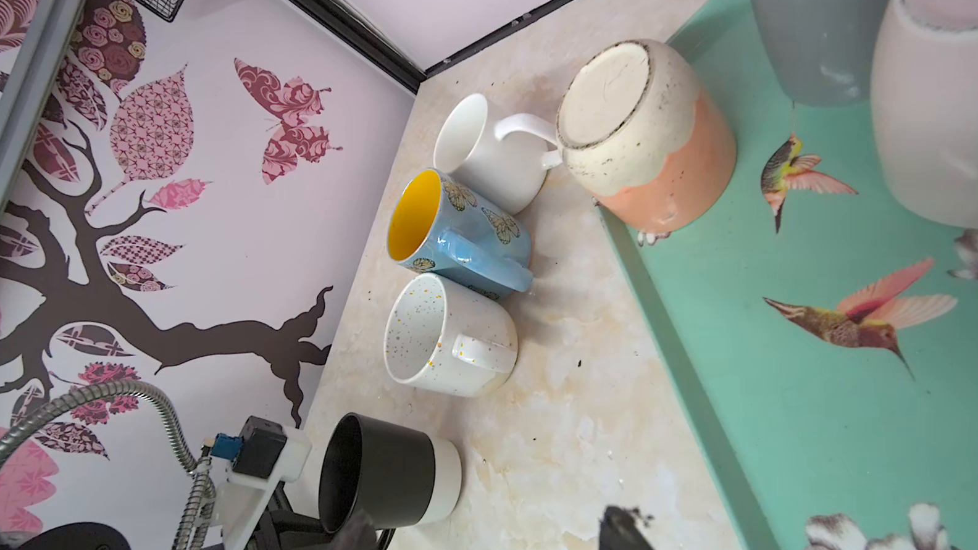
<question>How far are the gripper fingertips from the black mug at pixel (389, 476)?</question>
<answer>Distance from the fingertips to the black mug at pixel (389, 476): 26.3 cm.</answer>
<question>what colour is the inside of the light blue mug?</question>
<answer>The inside of the light blue mug is yellow.</answer>
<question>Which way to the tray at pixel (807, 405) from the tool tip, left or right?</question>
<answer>The side of the gripper that the tray at pixel (807, 405) is on is the right.</answer>
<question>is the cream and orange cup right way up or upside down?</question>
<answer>The cream and orange cup is upside down, with its base showing.</answer>
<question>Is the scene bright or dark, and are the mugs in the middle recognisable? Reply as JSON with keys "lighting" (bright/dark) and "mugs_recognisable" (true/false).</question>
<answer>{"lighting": "bright", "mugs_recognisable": true}</answer>
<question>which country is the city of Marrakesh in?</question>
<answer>Morocco</answer>
